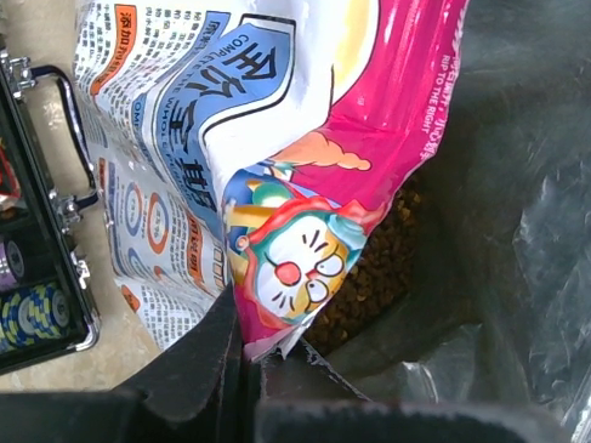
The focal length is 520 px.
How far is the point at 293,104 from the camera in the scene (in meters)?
0.109

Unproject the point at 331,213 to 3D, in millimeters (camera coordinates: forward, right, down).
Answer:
(96, 7, -2)

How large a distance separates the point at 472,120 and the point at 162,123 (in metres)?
0.188

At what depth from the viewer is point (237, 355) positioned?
9.2 centimetres

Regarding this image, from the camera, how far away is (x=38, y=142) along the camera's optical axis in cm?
35.7

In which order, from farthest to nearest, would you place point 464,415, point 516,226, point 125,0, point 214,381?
point 516,226 > point 125,0 > point 214,381 > point 464,415

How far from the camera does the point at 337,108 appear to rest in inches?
4.15

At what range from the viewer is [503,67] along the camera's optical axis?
231mm

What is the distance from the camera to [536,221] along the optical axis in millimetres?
238

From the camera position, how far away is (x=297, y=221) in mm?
96

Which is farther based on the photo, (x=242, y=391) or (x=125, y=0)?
(x=125, y=0)

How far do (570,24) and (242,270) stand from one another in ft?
0.553

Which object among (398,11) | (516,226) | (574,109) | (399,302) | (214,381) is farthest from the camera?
(399,302)

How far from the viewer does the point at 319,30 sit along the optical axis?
0.347 feet

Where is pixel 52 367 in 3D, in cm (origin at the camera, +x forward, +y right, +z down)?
(41.5, -19.5, 11.6)

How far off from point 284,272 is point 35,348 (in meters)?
0.349

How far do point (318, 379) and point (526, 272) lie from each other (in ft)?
0.627

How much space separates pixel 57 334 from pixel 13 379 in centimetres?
8.0

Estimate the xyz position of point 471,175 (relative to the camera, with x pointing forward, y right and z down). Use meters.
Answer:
(0.285, 0.096, -0.025)

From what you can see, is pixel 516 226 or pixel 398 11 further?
pixel 516 226

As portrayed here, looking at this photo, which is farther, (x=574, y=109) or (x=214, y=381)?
(x=574, y=109)

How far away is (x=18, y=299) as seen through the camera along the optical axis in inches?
14.30

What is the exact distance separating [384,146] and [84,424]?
3.18 inches
